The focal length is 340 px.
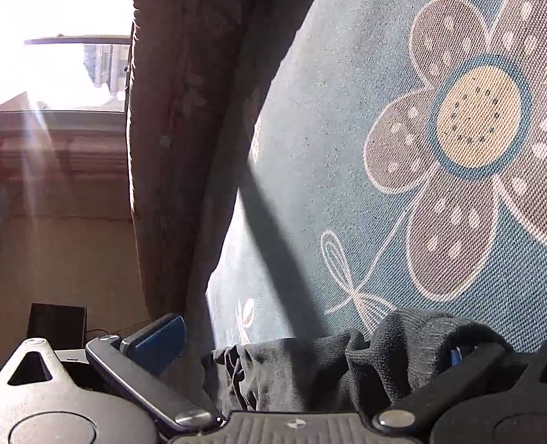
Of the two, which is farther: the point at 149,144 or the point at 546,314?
the point at 149,144

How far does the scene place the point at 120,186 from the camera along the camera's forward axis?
7.996ft

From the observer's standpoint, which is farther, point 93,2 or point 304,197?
point 93,2

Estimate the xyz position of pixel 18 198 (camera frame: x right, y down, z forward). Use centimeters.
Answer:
(-199.6, -20.5, 215.0)

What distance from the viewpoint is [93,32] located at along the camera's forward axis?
1.775 meters

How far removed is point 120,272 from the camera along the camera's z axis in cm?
215.8

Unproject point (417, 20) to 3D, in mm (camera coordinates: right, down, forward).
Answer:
(70, -103, 140)

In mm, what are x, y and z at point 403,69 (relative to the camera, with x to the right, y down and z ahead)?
(65, -78, 154)

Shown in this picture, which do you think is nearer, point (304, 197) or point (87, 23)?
point (304, 197)

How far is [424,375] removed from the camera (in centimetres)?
8.9

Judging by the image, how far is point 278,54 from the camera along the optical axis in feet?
1.097

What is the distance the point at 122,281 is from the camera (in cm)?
212.7

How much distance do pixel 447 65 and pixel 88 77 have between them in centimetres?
254.5

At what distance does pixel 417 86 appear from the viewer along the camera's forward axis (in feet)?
0.477

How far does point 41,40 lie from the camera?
1707 mm

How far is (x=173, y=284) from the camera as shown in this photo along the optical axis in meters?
1.214

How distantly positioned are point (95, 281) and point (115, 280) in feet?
0.463

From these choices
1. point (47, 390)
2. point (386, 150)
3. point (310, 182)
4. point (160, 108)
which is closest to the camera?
point (47, 390)

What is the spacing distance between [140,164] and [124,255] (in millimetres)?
1680

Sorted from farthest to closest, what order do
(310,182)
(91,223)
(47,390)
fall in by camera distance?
(91,223)
(310,182)
(47,390)

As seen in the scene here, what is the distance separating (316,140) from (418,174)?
4.52 inches

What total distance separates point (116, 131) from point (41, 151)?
0.596m

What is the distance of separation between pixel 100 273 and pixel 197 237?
59.12 inches
